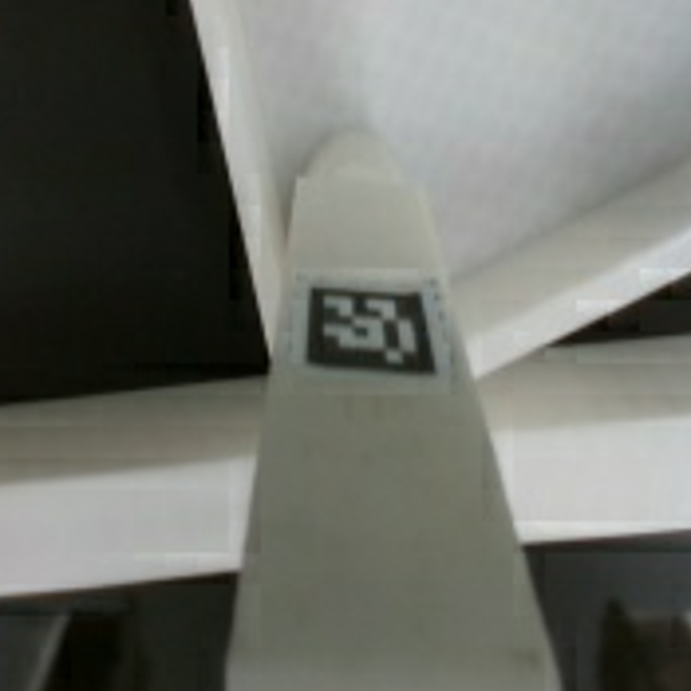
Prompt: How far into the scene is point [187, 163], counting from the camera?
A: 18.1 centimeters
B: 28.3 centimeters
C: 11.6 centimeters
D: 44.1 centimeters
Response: A

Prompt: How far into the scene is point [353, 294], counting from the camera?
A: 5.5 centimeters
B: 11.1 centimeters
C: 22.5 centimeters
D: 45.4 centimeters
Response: B

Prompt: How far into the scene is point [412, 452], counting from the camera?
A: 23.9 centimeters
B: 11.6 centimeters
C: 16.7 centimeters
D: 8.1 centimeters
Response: D

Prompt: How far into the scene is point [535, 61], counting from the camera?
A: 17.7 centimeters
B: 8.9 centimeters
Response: A

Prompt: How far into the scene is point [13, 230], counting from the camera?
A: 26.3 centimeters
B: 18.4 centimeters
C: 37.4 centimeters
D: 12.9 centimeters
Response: B

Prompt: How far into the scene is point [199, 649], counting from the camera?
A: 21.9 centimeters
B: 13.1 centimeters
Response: A

